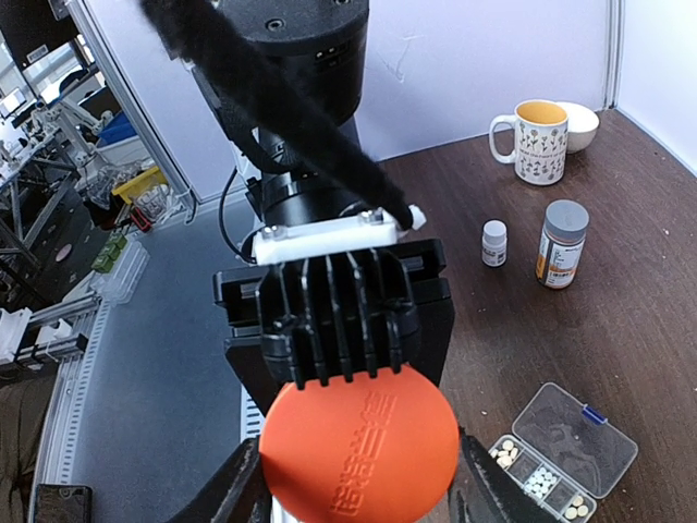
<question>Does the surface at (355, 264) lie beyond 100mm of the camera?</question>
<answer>no</answer>
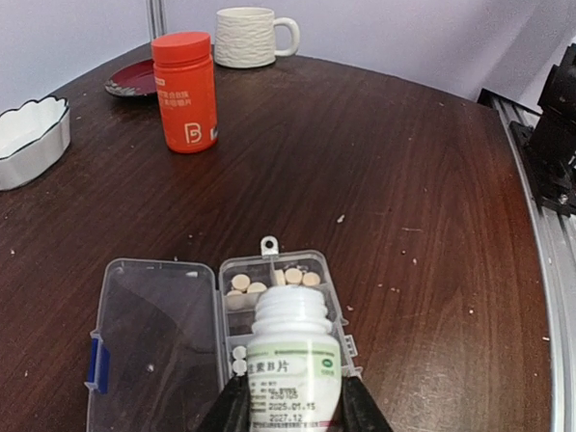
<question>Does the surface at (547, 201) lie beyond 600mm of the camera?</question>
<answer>no</answer>
